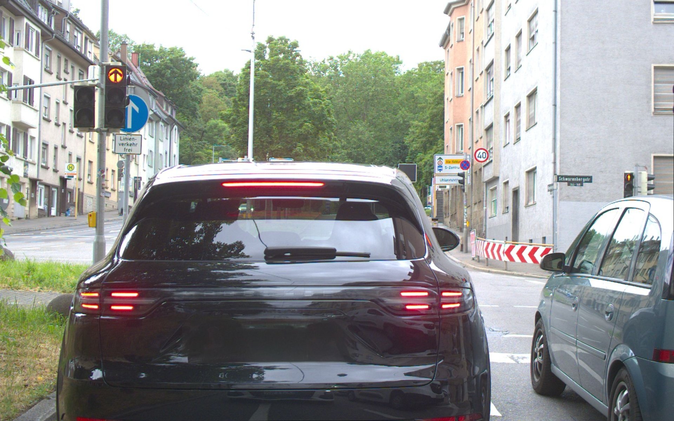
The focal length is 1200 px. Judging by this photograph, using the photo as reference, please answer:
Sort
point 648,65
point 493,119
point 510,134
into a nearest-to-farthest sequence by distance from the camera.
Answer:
point 648,65 < point 510,134 < point 493,119

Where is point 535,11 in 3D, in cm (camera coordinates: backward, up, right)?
(-4383, 707, 731)

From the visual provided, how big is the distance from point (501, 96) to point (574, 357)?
4529 cm

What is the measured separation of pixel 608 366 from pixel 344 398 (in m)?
2.90

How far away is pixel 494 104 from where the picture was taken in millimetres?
53948

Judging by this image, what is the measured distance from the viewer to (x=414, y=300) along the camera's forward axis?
4.90 meters

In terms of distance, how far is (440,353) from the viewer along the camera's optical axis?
16.2 feet

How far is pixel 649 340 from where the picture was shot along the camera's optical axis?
632 cm

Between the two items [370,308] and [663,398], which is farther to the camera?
[663,398]

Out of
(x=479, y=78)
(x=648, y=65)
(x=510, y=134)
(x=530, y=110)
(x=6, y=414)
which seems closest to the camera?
(x=6, y=414)

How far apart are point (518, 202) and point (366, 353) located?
146 feet

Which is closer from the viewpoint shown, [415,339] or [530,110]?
[415,339]

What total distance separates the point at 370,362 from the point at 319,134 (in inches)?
2314

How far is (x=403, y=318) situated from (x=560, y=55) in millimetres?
34259

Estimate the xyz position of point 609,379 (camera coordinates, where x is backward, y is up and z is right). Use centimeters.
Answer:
(-710, -101, 162)

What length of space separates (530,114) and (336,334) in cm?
4008

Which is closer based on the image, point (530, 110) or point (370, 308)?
point (370, 308)

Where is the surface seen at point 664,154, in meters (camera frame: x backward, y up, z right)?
(-35.96, 1.52, 9.85)

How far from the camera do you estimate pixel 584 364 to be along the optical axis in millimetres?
7802

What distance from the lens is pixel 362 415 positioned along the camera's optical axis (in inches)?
189

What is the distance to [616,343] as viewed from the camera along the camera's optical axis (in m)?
6.77

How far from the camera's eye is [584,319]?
26.1 feet

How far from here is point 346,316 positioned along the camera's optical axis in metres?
4.90
